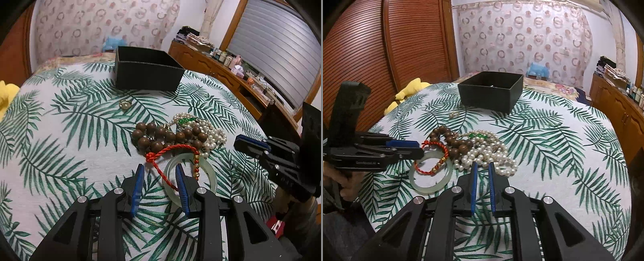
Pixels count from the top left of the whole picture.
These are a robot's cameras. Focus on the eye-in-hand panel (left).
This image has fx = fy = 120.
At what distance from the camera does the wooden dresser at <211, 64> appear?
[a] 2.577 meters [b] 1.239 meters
[b]
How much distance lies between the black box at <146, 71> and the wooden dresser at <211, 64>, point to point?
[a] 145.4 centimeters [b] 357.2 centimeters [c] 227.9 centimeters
[a]
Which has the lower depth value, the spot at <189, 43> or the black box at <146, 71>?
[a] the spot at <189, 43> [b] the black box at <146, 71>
[b]
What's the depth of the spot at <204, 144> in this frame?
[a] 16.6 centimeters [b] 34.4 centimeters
[a]
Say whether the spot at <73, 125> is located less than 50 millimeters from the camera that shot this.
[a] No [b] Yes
[a]
